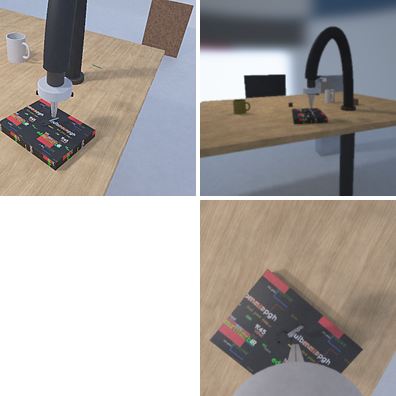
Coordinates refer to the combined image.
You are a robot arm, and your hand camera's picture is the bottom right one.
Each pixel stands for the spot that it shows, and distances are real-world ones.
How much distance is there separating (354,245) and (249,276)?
207 millimetres

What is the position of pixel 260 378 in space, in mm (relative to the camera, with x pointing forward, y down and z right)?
(43, 38, -18)

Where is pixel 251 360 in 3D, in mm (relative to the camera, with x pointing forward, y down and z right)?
(156, 107, -80)

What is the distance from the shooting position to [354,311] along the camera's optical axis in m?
0.185

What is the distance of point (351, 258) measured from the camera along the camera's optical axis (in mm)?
179

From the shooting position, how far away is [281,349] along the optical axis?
156 millimetres

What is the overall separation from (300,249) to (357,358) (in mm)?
242

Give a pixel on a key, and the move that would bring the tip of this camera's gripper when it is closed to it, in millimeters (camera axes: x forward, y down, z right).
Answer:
(285, 336), offset (18, -4, -16)

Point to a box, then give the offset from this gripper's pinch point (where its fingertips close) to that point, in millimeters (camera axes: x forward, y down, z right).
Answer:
(276, 317), offset (19, -36, -33)

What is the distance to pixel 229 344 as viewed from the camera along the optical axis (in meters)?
0.153

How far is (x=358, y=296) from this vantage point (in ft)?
0.602

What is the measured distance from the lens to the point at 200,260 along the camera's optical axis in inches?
6.63

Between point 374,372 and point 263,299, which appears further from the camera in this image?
point 374,372

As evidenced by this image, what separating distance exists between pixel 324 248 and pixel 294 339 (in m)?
0.171

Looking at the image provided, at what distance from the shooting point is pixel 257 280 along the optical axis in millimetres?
175

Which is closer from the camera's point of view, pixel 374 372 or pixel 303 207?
pixel 303 207

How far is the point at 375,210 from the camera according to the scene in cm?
17.6

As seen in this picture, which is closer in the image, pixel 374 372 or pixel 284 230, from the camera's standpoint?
pixel 284 230

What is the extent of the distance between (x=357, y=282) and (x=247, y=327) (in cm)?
21.4
